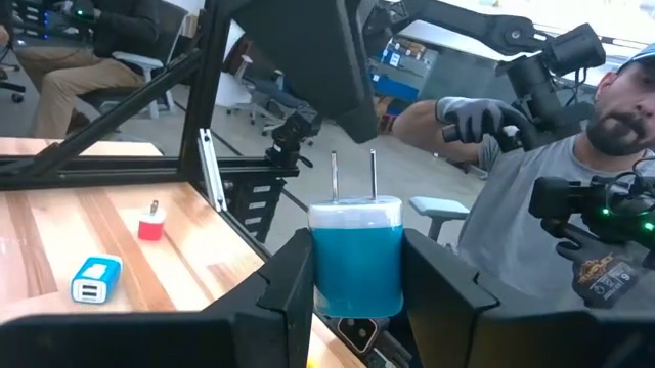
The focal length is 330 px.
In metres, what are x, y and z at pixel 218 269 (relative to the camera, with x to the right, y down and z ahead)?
(-0.149, 0.110, 0.443)

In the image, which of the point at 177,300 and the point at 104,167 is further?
the point at 104,167

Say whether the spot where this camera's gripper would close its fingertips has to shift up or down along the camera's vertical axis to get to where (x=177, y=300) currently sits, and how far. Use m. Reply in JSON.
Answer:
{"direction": "down", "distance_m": 0.108}

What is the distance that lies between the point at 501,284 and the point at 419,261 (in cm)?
2.1

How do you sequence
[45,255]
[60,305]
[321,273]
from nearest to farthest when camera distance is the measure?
[321,273]
[60,305]
[45,255]

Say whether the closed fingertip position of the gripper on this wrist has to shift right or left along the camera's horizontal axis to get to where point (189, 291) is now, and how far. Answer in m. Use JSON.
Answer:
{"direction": "left", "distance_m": 0.175}

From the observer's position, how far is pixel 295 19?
0.266 ft

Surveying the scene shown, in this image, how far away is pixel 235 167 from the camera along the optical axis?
2.390ft

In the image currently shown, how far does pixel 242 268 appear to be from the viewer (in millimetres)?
461

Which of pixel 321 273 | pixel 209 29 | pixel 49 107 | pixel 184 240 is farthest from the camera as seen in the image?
pixel 49 107

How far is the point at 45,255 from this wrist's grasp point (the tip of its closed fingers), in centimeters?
42.5

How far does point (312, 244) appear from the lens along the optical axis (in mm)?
95

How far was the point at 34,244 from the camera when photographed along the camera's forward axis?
0.378m

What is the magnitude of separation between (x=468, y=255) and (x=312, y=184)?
8.897 feet

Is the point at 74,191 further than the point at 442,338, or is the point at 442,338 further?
the point at 74,191

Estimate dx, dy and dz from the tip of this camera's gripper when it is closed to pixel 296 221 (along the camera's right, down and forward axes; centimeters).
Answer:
(-26.4, 23.7, 241.9)

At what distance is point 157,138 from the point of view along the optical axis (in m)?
2.422

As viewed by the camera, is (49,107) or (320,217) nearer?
(320,217)

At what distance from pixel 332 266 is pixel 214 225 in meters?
0.476

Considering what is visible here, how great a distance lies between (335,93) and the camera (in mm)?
87

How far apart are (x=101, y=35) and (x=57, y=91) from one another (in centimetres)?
40.7

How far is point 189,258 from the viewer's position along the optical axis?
0.444m

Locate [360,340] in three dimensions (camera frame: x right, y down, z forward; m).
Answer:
(0.035, 0.173, 0.371)

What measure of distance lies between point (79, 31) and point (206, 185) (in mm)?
1913

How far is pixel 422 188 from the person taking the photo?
3.578m

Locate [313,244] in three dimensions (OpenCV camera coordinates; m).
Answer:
(-0.005, 0.017, 0.097)

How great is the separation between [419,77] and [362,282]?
4.925m
